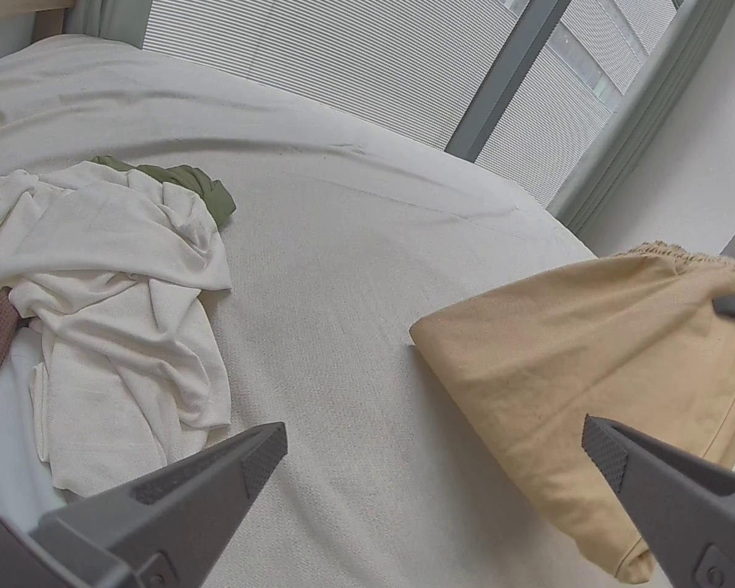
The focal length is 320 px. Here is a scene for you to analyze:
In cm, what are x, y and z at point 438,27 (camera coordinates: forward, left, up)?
(96.7, -23.4, 103.5)

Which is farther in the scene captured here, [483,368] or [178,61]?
[178,61]

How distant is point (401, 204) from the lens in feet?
1.804

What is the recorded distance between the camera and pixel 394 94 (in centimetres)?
113.0

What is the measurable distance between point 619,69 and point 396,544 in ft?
6.615

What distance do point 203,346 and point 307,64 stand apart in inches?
45.07

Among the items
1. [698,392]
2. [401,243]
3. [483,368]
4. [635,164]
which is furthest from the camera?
[635,164]

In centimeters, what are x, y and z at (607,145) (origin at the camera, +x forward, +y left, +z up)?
(130.3, -128.6, 80.6)

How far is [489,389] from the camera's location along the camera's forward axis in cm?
19.7

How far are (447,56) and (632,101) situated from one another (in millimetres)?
1076

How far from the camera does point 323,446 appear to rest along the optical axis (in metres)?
0.210

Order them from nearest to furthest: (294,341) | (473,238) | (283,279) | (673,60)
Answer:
(294,341)
(283,279)
(473,238)
(673,60)

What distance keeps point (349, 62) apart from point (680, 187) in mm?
1889

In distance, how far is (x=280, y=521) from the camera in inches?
6.50

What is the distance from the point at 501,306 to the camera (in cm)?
26.1

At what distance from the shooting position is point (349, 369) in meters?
0.265

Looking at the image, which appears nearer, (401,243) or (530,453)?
(530,453)

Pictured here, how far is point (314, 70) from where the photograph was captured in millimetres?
992

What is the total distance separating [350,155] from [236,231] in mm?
390

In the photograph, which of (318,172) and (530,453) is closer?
(530,453)

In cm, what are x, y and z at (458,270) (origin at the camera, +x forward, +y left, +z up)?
(45.7, -13.4, 3.5)

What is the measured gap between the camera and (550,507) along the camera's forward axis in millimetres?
126

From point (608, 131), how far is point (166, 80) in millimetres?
1926
